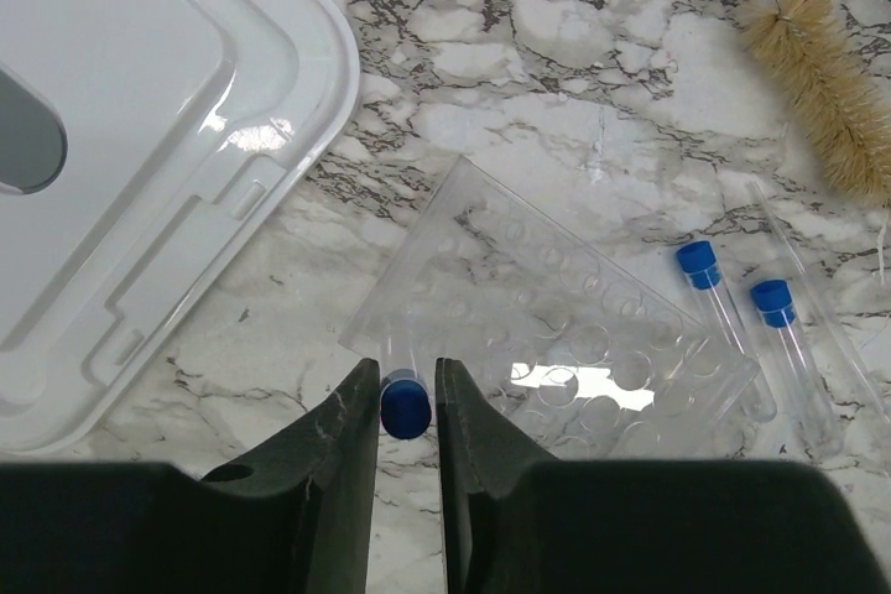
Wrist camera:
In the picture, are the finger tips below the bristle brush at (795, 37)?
yes
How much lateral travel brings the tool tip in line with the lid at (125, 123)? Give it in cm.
left 10.0 cm
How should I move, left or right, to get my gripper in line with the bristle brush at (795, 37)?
right
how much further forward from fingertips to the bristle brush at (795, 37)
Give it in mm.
108 mm
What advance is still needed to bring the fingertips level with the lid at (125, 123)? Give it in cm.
8.4 cm
